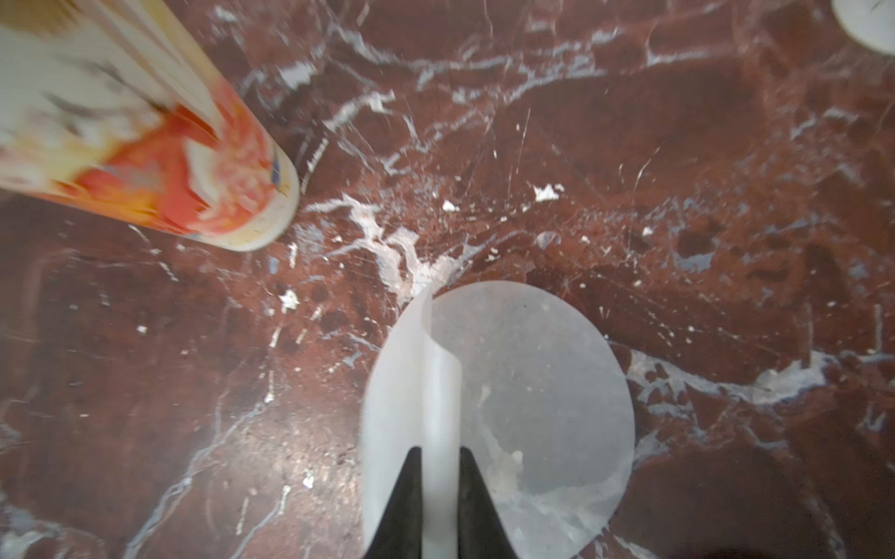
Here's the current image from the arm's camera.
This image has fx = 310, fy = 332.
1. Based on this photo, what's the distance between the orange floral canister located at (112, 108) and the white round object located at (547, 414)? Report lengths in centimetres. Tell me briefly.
Estimated: 18.0 centimetres.
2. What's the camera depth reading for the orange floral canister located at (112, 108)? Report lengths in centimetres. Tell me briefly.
Roughly 8.0 centimetres from the viewpoint.
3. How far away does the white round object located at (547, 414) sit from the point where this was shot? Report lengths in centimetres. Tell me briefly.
About 14.7 centimetres from the camera.
